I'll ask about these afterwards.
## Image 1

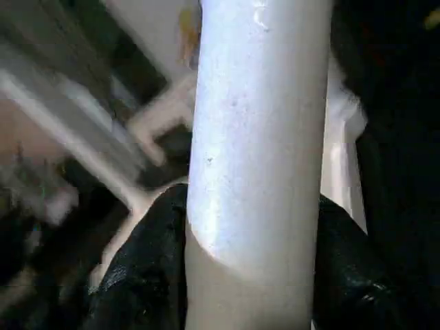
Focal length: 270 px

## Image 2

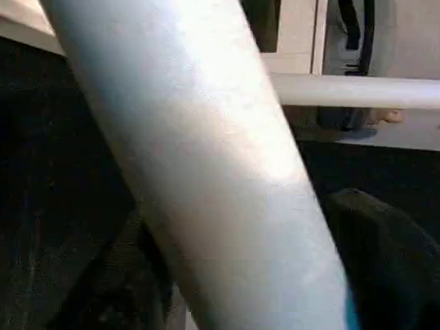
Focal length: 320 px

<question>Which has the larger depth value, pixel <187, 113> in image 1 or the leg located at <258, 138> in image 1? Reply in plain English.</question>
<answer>Pixel <187, 113> in image 1.</answer>
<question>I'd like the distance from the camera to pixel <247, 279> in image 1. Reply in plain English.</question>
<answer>Maybe 2.7 inches.</answer>
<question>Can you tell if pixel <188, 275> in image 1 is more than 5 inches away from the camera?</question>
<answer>No.</answer>
